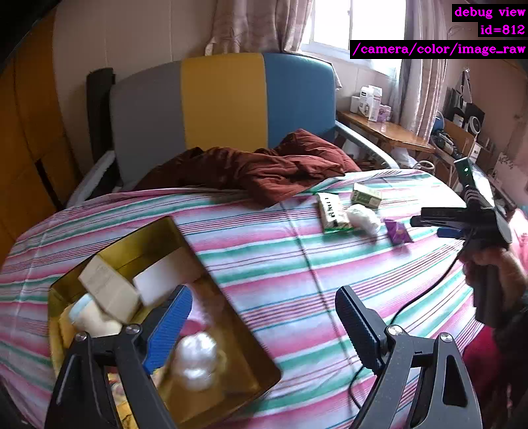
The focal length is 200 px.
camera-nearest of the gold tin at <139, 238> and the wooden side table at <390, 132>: The gold tin
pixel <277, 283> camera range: 0.274 metres
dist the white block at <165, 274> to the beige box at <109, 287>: 0.085 metres
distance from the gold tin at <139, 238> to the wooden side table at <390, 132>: 1.232 metres
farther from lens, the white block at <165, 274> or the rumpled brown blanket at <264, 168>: The rumpled brown blanket
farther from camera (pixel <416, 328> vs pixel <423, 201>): Pixel <423, 201>
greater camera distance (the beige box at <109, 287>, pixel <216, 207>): Pixel <216, 207>
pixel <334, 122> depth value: 0.903 metres
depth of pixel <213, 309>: 0.221 metres
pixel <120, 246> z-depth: 0.264 metres
